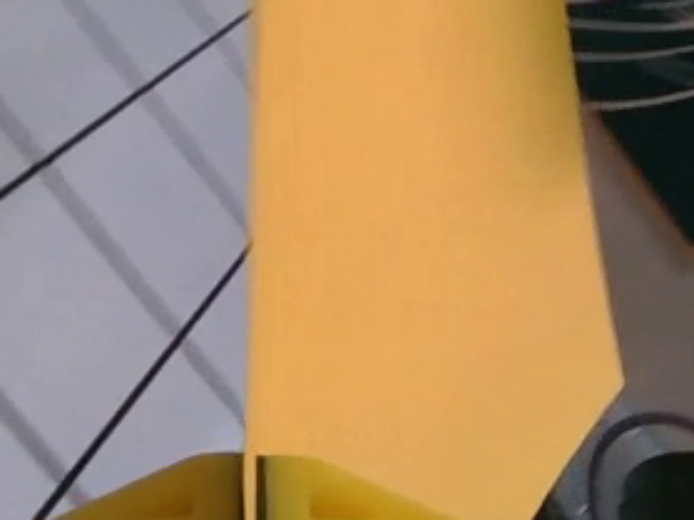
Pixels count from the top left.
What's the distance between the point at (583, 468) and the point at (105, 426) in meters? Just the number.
0.42
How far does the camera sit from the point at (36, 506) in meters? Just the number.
0.35
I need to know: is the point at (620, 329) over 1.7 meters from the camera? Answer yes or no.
No
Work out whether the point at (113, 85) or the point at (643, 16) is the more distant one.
point at (643, 16)
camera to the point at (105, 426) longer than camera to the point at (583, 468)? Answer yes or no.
No
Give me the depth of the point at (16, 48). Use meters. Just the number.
0.45
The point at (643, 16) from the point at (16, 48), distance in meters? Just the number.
0.45
